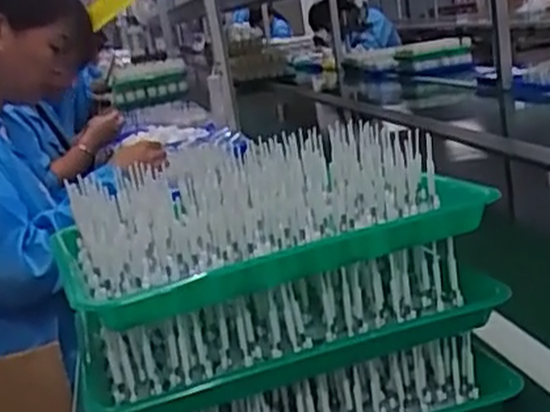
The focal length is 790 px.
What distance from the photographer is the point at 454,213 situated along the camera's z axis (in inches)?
23.52

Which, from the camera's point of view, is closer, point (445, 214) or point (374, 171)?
point (445, 214)

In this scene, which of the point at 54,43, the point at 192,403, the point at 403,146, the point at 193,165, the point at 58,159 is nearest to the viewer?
the point at 192,403

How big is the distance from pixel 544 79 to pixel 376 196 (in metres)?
1.88

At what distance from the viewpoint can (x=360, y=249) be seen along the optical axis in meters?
0.58

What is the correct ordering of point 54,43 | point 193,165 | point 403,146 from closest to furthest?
point 403,146 → point 54,43 → point 193,165

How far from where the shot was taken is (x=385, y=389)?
664 mm

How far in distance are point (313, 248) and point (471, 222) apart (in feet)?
0.46

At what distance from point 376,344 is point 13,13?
1015 mm

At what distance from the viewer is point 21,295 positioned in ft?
3.84

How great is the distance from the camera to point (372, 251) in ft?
1.91

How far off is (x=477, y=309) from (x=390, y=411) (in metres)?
0.11

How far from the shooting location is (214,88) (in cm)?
258.0

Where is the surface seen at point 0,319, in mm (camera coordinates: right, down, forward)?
(-401, 167, 1208)

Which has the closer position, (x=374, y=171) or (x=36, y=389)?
(x=374, y=171)

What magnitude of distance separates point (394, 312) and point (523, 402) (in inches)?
5.05

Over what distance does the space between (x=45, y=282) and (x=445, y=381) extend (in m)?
0.69

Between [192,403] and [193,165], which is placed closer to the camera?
[192,403]

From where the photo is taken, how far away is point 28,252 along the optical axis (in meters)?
1.19

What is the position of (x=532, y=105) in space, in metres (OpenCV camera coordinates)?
(0.783, -0.305, 2.361)

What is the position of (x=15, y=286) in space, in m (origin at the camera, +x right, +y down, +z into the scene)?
(-0.369, 0.115, 1.169)

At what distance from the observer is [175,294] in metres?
0.53

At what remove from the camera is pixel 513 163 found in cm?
172.2
